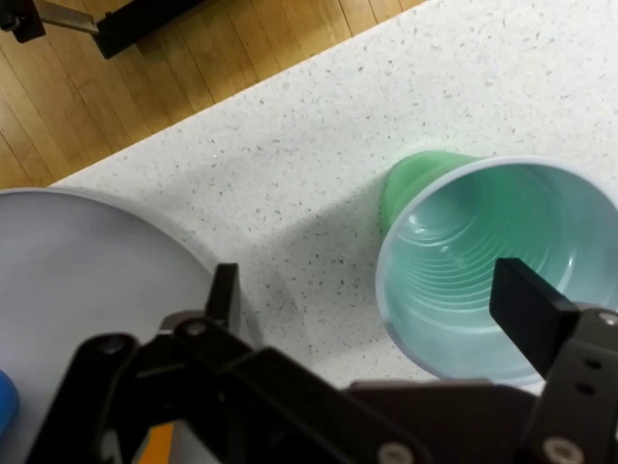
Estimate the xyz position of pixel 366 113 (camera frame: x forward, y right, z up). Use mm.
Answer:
(277, 33, 69)

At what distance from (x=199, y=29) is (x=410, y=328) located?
1.05m

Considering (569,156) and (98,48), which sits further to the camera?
(98,48)

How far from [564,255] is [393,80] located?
0.425ft

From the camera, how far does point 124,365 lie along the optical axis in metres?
0.10

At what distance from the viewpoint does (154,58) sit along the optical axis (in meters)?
1.09

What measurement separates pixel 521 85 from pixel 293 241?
157 millimetres

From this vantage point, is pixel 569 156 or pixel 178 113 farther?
pixel 178 113

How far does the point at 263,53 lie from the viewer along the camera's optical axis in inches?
42.99

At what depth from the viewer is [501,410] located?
9.3cm

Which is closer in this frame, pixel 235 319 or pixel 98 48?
pixel 235 319

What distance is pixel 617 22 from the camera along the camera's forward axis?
0.26 meters

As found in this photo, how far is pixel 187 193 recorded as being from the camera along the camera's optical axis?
0.29m

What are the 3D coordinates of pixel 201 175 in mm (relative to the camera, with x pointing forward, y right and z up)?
(288, -66, 35)

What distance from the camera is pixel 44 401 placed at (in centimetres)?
33.4

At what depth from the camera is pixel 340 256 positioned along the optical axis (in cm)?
30.3

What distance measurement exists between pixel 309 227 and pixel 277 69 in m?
0.89

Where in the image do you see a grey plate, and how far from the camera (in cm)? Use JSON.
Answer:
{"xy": [41, 257], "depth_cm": 30.0}
